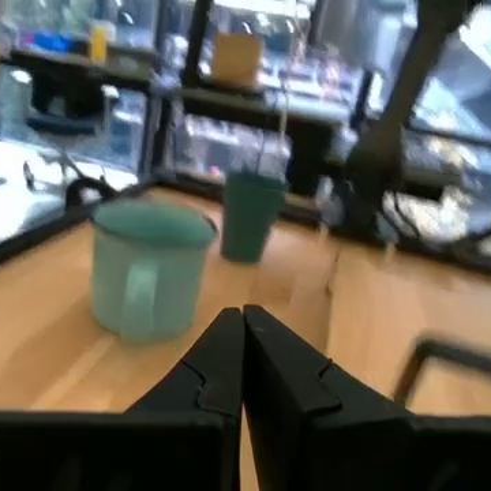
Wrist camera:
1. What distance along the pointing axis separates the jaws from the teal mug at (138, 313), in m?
0.195 m.
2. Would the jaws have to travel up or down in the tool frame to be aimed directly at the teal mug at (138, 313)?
Down.
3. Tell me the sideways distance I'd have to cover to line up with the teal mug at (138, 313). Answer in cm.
5.8 cm left.
